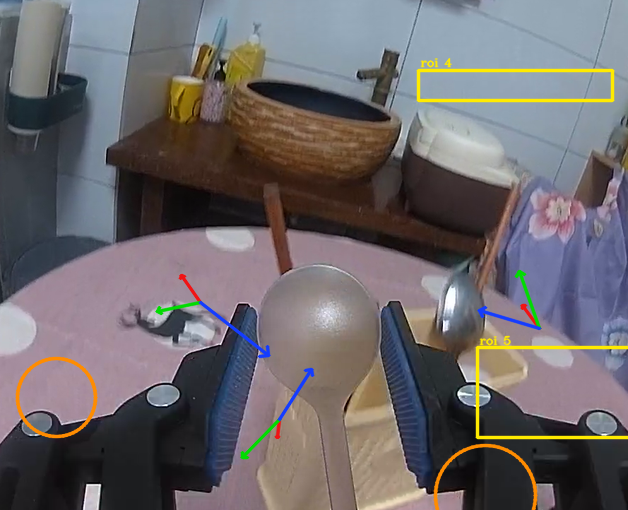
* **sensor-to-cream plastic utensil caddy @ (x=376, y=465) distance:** 238 mm
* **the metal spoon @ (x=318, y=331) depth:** 123 mm
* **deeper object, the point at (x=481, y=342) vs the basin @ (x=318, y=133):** The basin @ (x=318, y=133)
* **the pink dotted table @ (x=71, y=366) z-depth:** 339 mm
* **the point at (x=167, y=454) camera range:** 70 mm
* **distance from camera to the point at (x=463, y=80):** 1109 mm
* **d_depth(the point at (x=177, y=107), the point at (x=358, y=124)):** 218 mm
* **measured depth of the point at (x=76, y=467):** 67 mm
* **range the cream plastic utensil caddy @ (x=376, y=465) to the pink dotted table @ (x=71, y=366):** 274 mm
